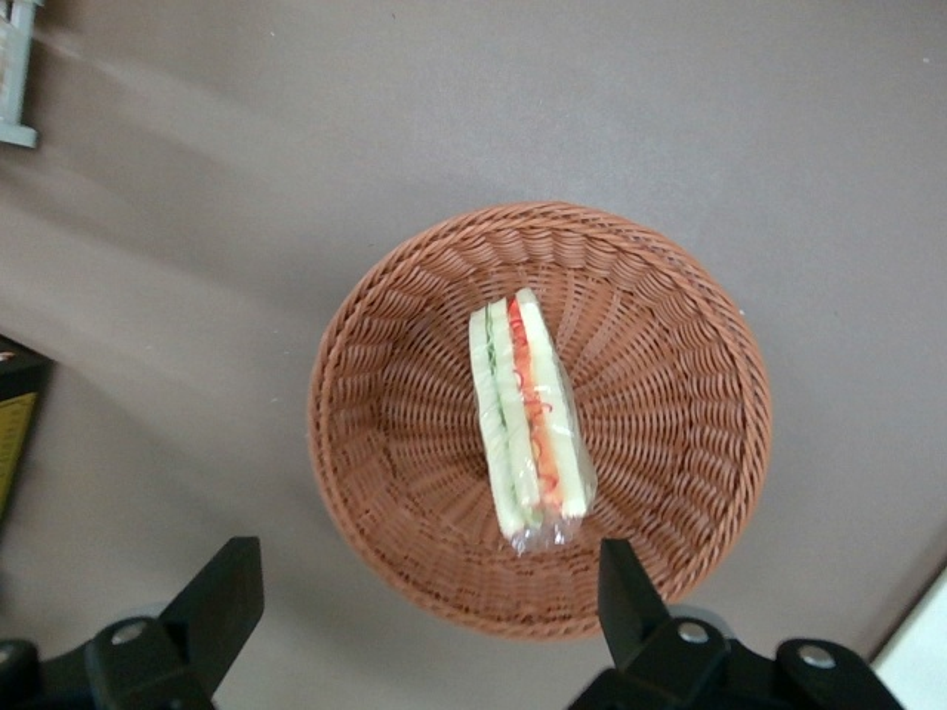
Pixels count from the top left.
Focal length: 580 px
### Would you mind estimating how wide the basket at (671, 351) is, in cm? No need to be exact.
29

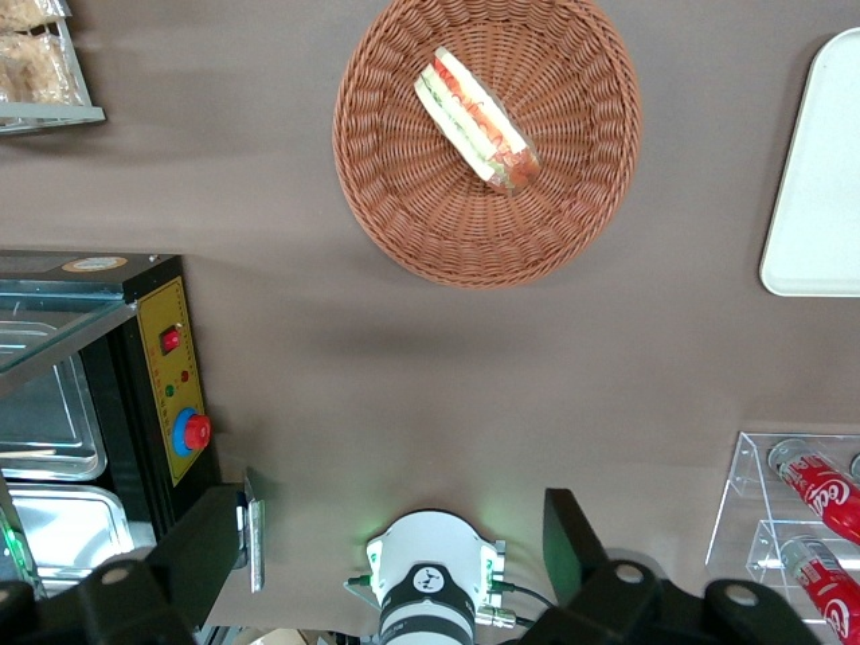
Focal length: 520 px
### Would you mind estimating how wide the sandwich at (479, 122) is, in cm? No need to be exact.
5

